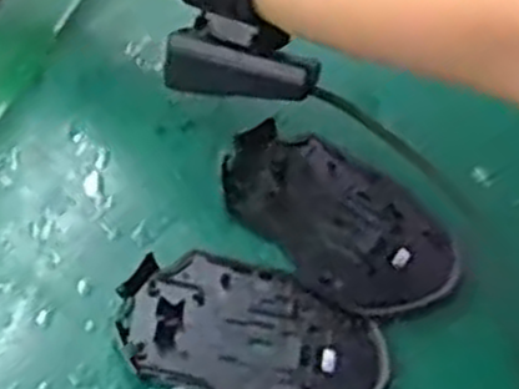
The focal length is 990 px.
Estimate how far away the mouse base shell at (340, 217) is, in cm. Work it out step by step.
Opposite edges: (223, 158), (453, 289)
Actual size ≈ 12.6 cm
Size in the image = √((453 − 223)² + (289 − 158)²) = 265 px
Distance = focal length × actual size / size in the image = 990 × 12.6 / 265 = 47.1 cm
